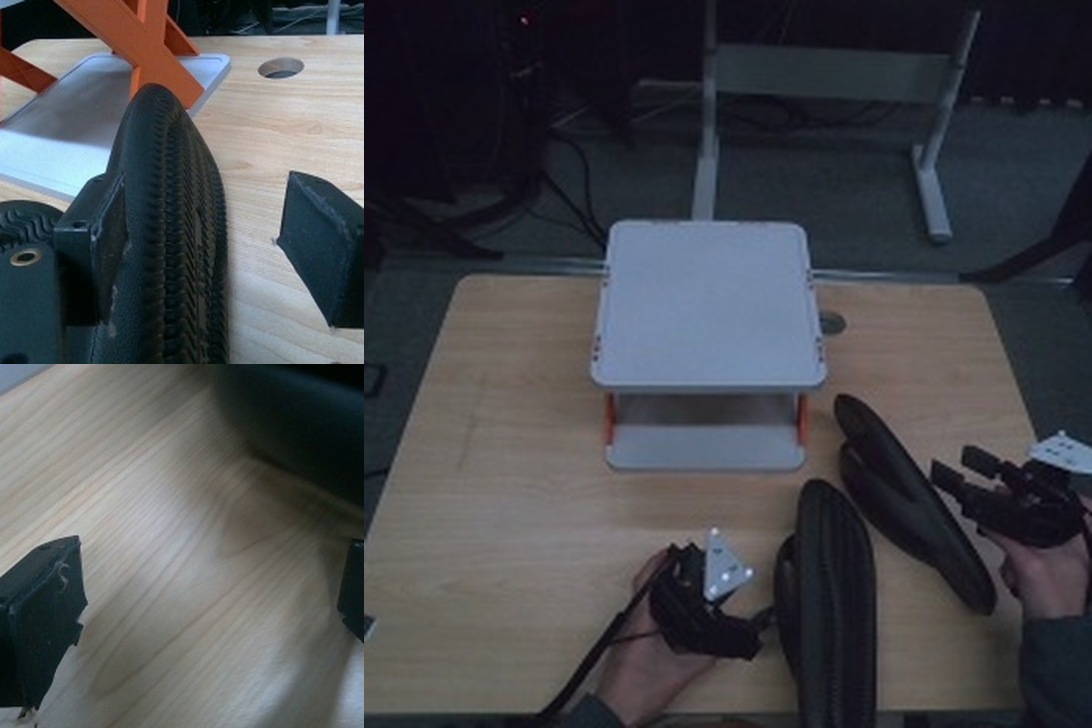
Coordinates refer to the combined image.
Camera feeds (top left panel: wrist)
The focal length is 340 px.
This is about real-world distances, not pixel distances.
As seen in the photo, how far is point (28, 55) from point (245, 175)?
20.29 inches

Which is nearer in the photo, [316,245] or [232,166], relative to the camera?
[316,245]

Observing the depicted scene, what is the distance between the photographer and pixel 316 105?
1.069 ft

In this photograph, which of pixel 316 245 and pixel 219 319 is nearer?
pixel 316 245

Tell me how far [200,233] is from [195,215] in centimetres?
1.0

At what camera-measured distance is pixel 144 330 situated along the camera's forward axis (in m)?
0.114

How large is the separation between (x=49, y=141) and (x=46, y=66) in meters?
0.245

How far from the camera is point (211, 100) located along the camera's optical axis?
37.3cm

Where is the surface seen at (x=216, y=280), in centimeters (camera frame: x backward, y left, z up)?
(-18.7, -1.9, -5.4)

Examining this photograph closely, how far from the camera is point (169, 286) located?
13.4 centimetres

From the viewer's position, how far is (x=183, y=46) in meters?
0.434

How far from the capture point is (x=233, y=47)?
1.494ft

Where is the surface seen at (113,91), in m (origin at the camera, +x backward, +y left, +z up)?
(-0.419, 0.086, 0.113)

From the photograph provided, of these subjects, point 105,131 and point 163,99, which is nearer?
point 163,99

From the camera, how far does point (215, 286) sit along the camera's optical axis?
18.3 centimetres

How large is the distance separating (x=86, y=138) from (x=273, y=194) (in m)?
0.203

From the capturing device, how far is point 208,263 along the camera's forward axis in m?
0.180
